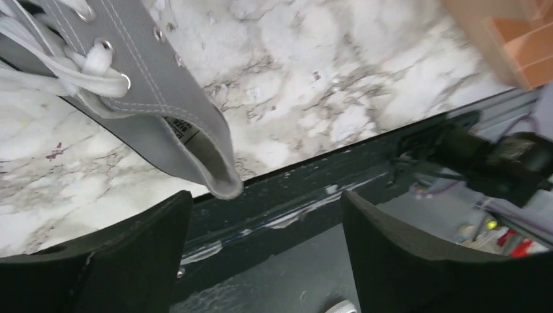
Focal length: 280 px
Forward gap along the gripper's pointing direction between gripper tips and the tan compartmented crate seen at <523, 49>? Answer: about 27.9 cm
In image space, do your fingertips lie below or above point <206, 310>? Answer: above
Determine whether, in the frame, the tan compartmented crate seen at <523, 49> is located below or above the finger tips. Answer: above
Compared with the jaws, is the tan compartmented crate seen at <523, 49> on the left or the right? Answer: right
